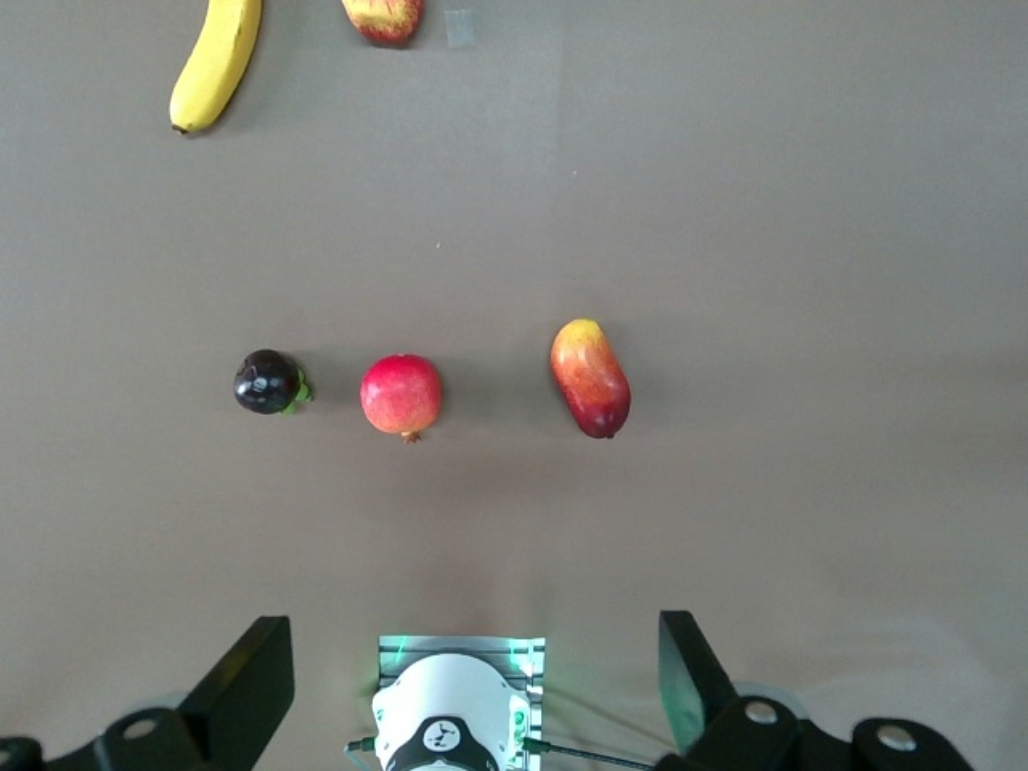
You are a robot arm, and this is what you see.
The width across the red fruit at pixel (x=402, y=389) works out to 7.7 cm.
The width across the red-yellow fruit at pixel (x=583, y=362) works out to 5.8 cm.
The 3D distance between the red-yellow fruit at pixel (x=583, y=362) and the banana at pixel (x=212, y=73) comes to 40.9 cm.
Seen from the camera, the red fruit at pixel (x=402, y=389) lies at a depth of 57.9 cm.
In the real world, the longest dimension of the red-yellow fruit at pixel (x=583, y=362) is about 11.6 cm.
